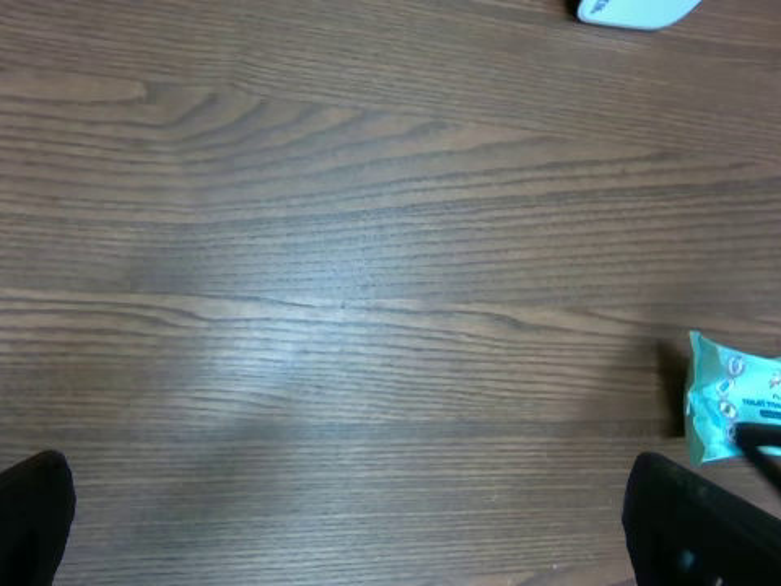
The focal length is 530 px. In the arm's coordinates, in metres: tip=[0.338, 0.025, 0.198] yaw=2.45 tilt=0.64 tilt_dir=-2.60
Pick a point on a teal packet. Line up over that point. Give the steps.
Teal packet: at (746, 389)
Where the gripper would land: (250, 408)
Offset right in the image ≈ 0.301 m
Offset up in the image ≈ 0.011 m
Image right, in the arm's axes = (cos(yaw), sin(yaw)) = (cos(2.45), sin(2.45)) = (-0.770, 0.638)
Image up, in the arm's axes = (-sin(yaw), cos(yaw)) = (-0.638, -0.770)
Move = offset right · image right + offset up · image up = 0.301 · (-0.770, 0.638) + 0.011 · (-0.638, -0.770) = (-0.239, 0.184) m
Goal = tip + move = (0.338, 0.025) + (-0.239, 0.184) = (0.099, 0.209) m
Length of the move = √((-0.239)² + 0.184²) = 0.302 m
Lined up already (within 0.02 m)? 0.302 ≥ 0.02, so no
